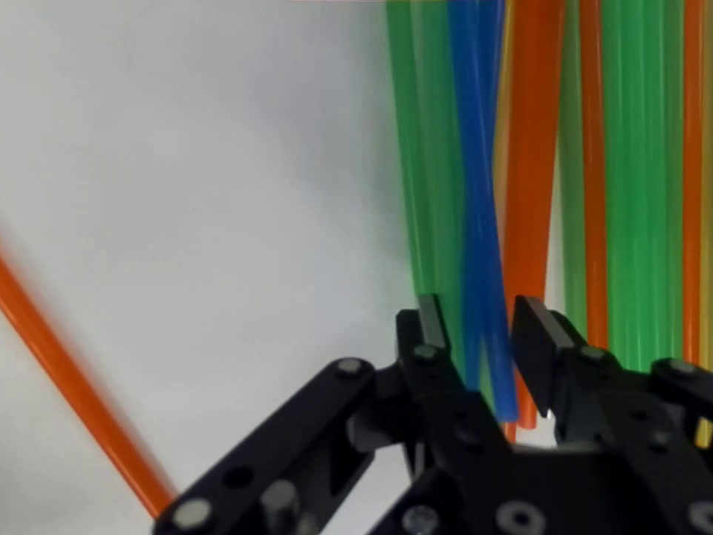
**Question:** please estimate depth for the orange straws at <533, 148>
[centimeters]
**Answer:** The depth is 16.5 cm.

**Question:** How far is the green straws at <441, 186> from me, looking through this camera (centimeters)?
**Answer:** That's 16.0 cm.

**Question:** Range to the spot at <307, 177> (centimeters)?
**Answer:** That's 17.1 cm.

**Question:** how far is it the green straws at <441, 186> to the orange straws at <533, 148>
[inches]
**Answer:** Roughly 1.4 in.

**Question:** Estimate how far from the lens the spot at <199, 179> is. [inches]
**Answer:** Maybe 6.6 in.

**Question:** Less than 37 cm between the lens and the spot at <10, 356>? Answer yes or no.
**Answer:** yes

